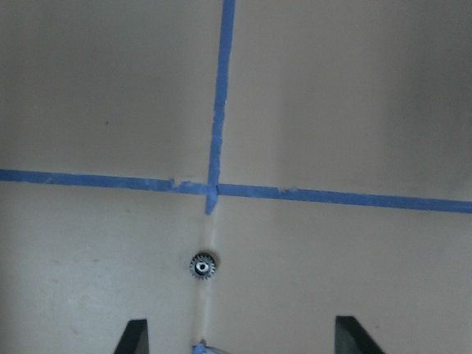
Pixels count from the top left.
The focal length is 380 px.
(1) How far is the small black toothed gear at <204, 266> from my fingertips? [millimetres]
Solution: 170 mm
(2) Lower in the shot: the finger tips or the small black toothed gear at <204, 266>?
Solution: the finger tips
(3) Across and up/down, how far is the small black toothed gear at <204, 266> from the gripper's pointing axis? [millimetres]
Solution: left: 19 mm, down: 21 mm
